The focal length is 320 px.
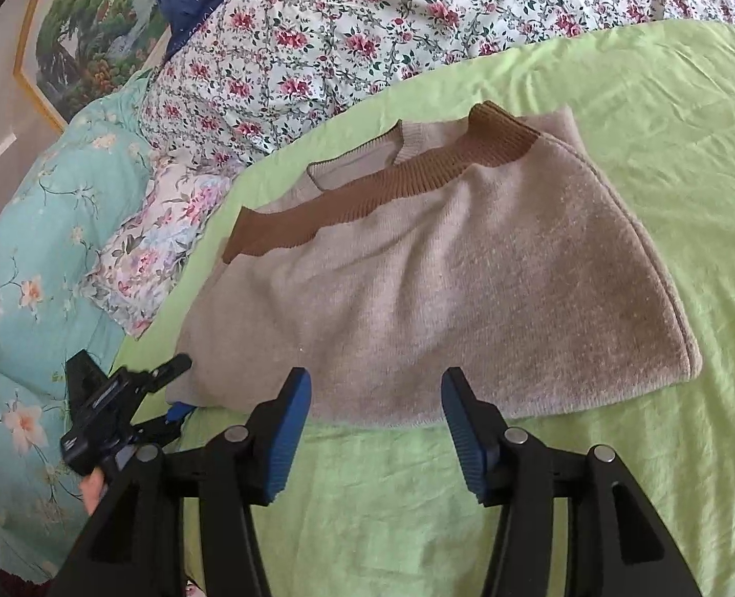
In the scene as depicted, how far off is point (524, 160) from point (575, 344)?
16.9 cm

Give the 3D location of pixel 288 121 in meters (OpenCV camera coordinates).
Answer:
(-0.163, -0.361, 0.557)

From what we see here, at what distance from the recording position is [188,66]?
45.7 cm

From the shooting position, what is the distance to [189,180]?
24.92 inches

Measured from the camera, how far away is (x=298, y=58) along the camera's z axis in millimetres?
429

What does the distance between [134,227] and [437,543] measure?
2.649 ft

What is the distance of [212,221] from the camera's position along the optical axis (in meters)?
0.62

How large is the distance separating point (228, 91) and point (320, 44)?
0.707 feet

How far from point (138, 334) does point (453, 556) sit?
74.2 centimetres

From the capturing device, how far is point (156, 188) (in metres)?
0.62

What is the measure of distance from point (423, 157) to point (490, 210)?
0.14 metres

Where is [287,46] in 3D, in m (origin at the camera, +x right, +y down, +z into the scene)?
(-0.141, -0.433, 0.401)

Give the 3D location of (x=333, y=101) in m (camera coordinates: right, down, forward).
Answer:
(-0.066, -0.378, 0.515)

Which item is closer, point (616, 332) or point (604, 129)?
point (616, 332)

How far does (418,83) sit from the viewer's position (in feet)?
1.38

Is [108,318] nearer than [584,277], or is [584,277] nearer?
[584,277]

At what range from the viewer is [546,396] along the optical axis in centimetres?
13.1

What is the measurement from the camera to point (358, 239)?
0.28 m

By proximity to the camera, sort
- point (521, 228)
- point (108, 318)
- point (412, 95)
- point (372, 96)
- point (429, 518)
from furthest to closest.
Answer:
1. point (108, 318)
2. point (372, 96)
3. point (412, 95)
4. point (521, 228)
5. point (429, 518)

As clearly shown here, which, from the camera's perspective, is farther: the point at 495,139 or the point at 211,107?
the point at 211,107

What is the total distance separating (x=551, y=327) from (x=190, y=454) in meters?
0.17

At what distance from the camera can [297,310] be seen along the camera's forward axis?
265mm

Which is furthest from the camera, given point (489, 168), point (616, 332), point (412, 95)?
point (412, 95)
